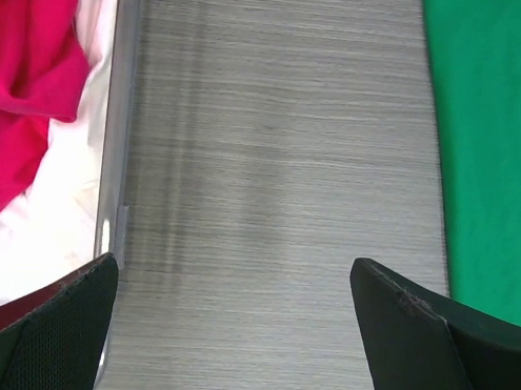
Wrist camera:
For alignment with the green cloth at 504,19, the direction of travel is right.
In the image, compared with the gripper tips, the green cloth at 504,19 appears higher.
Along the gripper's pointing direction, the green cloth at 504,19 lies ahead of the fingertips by 239 millimetres.
